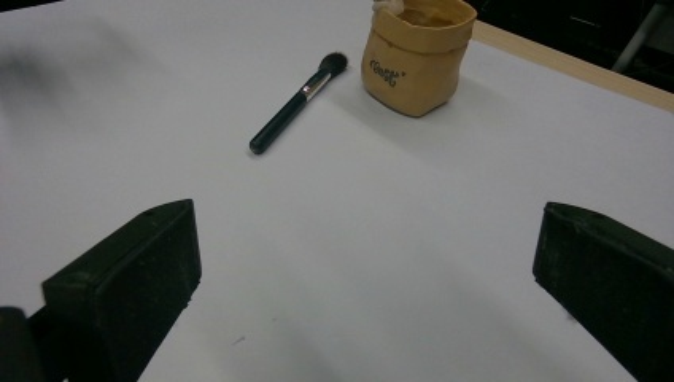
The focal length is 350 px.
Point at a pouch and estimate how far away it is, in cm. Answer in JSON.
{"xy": [417, 53], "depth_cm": 25.2}
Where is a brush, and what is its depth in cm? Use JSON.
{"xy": [296, 102], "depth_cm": 29.1}
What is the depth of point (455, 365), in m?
0.165
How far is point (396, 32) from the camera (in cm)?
25.3
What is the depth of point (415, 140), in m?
0.276
